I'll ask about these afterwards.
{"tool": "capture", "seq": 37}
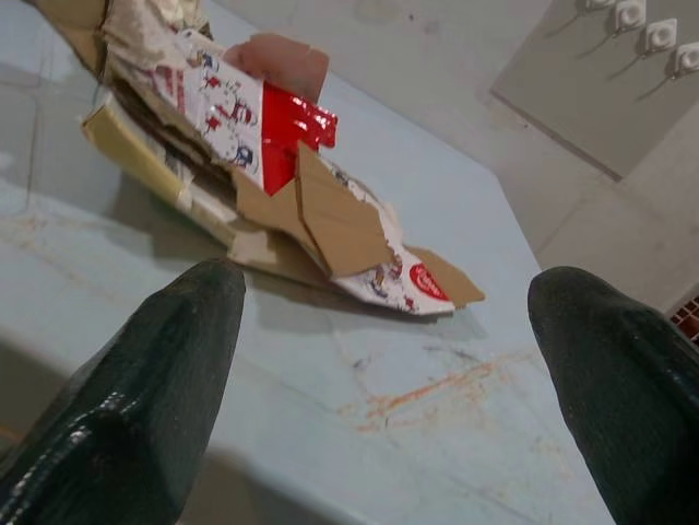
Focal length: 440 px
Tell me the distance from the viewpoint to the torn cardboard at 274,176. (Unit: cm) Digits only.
24.4
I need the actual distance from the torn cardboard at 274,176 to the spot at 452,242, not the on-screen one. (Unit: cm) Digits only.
19.6
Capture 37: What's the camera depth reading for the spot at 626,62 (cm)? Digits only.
74.0
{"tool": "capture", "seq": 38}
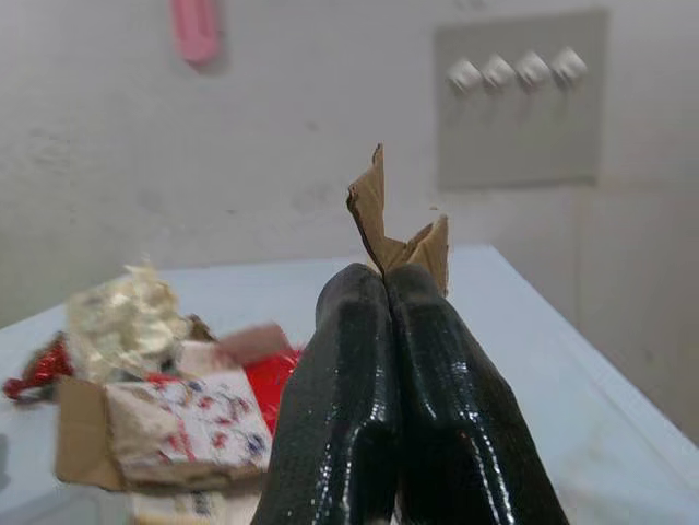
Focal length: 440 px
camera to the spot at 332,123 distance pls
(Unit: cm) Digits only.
86.4
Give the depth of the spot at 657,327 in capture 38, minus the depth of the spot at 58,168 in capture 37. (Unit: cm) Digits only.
68.8
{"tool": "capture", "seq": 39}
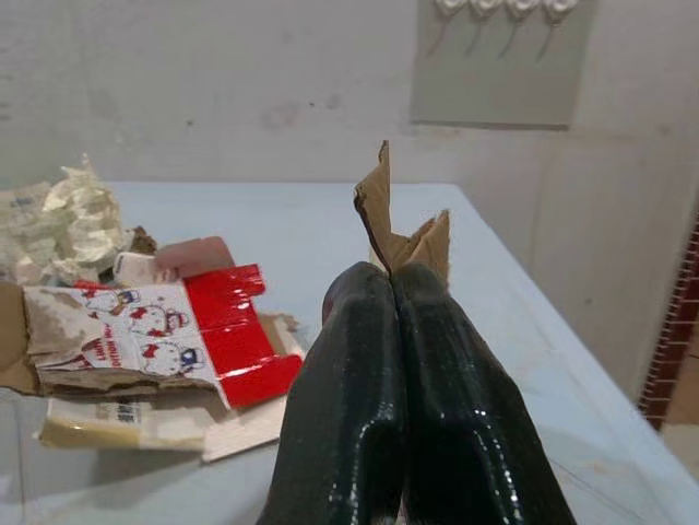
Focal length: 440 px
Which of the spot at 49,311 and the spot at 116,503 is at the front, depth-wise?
spot at 116,503
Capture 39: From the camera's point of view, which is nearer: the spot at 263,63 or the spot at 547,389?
spot at 547,389
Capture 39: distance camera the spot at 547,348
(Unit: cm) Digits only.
33.0
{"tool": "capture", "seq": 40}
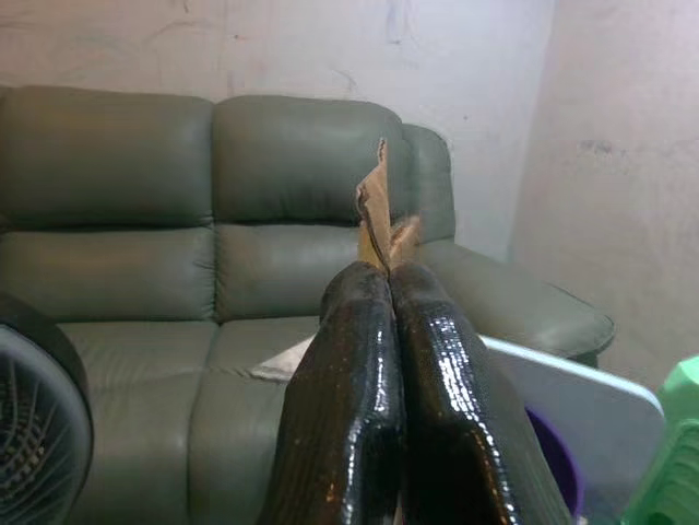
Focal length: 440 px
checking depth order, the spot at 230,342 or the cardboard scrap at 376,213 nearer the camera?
cardboard scrap at 376,213
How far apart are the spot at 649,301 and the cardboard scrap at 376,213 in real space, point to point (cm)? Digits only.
123.4
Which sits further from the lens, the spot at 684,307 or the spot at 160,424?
spot at 684,307
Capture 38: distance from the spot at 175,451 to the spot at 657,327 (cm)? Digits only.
95.6
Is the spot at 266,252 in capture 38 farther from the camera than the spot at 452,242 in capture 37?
Yes
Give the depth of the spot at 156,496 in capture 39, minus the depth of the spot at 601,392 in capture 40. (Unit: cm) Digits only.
-33.3
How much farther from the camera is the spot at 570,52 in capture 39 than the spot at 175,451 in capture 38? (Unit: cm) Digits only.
53.6
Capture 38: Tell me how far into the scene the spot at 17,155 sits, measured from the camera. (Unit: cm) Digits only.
91.6
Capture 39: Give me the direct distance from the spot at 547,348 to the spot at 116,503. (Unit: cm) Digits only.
29.1
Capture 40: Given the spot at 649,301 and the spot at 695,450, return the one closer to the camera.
spot at 695,450
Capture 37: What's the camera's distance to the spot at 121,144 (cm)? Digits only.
16.9
